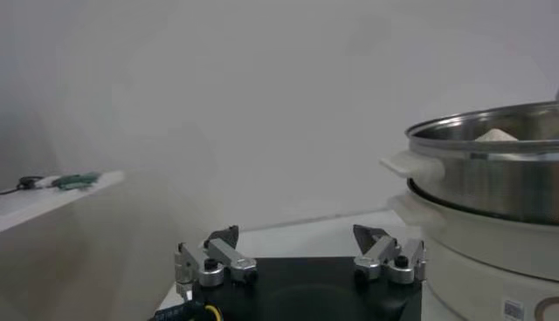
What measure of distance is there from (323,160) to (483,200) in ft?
1.374

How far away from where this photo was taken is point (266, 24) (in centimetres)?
61.8

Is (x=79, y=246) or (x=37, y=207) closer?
(x=37, y=207)

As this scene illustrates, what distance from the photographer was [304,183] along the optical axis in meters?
0.690

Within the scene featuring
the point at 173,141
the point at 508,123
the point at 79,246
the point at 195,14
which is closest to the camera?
the point at 508,123

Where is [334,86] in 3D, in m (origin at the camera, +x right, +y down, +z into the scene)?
(0.118, -0.171, 0.640)

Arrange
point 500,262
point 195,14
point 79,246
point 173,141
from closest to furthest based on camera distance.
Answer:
point 500,262
point 195,14
point 173,141
point 79,246

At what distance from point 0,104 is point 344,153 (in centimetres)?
82.4

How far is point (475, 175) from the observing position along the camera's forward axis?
270 mm

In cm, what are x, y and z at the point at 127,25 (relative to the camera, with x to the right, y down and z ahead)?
(-34.3, -30.4, 62.8)

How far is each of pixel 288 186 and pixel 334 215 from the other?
0.441ft

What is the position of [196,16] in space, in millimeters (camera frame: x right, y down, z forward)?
(-185, -319, 618)

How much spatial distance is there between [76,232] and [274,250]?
54.3 cm

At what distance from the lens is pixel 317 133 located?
0.664 metres

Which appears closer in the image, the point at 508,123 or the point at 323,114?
the point at 508,123

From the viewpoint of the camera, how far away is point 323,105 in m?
0.650

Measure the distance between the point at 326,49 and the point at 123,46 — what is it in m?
0.452

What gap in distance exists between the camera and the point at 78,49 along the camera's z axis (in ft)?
2.109

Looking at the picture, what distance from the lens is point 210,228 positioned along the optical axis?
2.374ft

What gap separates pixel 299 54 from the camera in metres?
0.628

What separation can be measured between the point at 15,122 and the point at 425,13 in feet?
3.205

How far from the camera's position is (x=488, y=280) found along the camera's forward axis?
11.39 inches

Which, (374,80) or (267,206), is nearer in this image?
(374,80)
